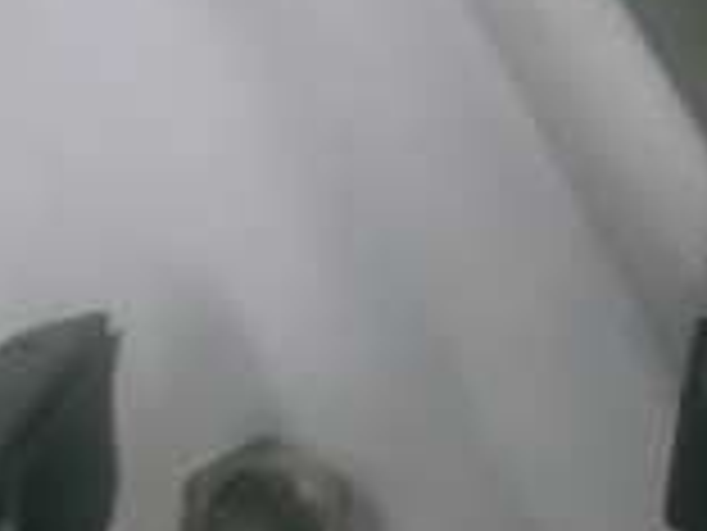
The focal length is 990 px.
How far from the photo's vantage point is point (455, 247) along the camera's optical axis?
0.464 feet

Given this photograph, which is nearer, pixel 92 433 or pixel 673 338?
pixel 92 433

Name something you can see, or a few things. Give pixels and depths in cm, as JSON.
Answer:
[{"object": "hex nut", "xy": [269, 528], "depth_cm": 12.8}]

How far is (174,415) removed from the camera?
0.436ft

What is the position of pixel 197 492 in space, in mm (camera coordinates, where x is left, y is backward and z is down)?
(19, -120, 28)

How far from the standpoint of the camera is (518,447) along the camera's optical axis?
5.28 inches

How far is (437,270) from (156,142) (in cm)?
4.5

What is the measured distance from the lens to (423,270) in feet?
0.460

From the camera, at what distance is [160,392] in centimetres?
13.4

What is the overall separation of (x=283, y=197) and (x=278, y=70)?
2.0 cm

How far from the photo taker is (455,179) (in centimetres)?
14.4

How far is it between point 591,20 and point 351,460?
7.4cm

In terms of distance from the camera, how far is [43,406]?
0.266 feet

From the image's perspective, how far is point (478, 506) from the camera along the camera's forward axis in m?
0.132

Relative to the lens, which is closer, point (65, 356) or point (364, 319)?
point (65, 356)

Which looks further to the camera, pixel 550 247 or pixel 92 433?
pixel 550 247

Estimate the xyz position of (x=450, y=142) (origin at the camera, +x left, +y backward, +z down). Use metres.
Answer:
(-0.014, -0.145, -0.017)

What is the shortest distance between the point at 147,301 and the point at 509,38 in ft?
0.216
